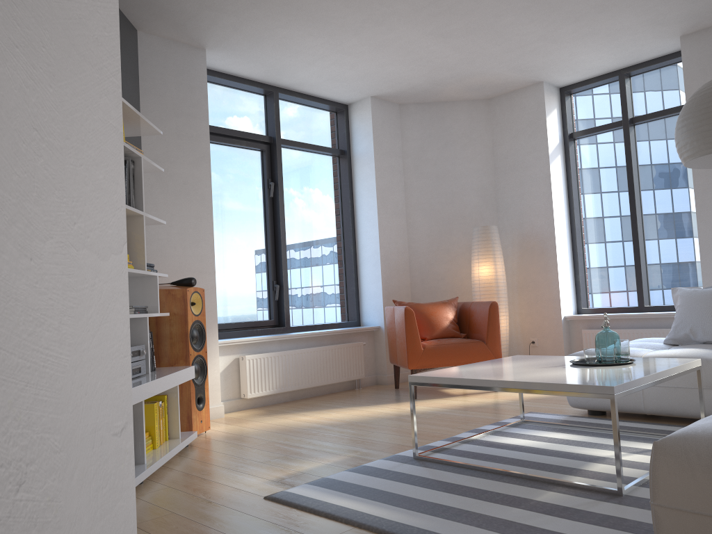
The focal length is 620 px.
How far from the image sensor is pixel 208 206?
16.3 ft

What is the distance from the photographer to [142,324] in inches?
142

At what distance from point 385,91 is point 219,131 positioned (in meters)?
1.81

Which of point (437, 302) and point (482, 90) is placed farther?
point (482, 90)

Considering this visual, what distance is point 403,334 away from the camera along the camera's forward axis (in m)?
5.29

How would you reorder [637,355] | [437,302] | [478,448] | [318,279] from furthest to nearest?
[318,279]
[437,302]
[637,355]
[478,448]

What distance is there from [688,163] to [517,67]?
302cm

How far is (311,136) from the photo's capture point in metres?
6.45

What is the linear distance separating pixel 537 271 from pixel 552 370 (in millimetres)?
3382

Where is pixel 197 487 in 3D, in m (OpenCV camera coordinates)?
(-0.77, 1.06, 2.97)

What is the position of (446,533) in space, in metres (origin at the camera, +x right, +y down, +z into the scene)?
(0.32, 0.94, 2.16)

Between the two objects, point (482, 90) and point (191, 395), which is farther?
point (482, 90)

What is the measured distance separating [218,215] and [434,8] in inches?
100

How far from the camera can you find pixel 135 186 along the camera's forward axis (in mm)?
3659

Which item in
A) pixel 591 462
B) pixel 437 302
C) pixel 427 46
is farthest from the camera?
pixel 437 302

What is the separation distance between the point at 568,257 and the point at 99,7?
6.43 m

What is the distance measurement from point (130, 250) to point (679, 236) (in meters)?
4.89

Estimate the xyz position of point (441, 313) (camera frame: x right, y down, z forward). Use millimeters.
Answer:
(795, 428, 5706)

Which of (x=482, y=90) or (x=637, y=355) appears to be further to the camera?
(x=482, y=90)

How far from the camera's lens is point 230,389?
5.15 meters

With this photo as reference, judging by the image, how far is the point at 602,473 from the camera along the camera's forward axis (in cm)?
277

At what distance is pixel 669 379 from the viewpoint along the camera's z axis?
9.53ft

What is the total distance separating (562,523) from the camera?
2.19 meters
